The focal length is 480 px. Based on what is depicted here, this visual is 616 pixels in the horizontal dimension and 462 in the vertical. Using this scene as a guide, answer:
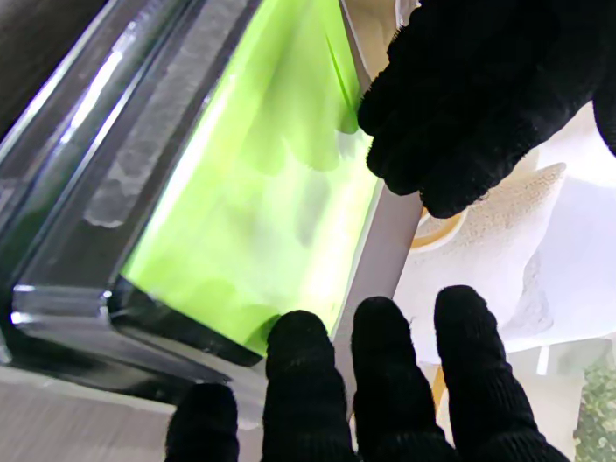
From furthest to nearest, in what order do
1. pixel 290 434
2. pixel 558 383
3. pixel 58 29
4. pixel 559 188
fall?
pixel 559 188 → pixel 558 383 → pixel 58 29 → pixel 290 434

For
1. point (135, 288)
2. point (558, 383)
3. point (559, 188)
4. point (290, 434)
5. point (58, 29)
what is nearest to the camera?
point (290, 434)

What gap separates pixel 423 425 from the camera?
10.0 centimetres

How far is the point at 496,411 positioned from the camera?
0.097 metres

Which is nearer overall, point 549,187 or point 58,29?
point 58,29

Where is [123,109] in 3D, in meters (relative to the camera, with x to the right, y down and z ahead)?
(-0.045, -0.030, 0.130)

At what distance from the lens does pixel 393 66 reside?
200 mm

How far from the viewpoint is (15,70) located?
5.78 inches

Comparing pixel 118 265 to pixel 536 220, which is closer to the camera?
pixel 118 265

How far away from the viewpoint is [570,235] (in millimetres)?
380

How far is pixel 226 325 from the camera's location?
138 mm

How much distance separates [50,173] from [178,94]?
0.116 feet

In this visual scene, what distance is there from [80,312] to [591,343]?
346mm

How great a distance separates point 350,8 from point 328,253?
14.3 cm

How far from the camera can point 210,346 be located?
126 millimetres

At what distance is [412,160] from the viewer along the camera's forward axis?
0.637ft

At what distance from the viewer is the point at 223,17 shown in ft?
0.458

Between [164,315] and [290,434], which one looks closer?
[290,434]

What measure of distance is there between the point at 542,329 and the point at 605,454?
0.317 ft

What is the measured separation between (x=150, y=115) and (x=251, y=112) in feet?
0.095

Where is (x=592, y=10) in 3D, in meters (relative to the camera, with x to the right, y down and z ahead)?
(0.097, -0.076, 0.151)

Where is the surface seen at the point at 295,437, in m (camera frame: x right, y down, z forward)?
(-0.002, 0.039, 0.091)

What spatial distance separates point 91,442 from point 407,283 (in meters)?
0.300
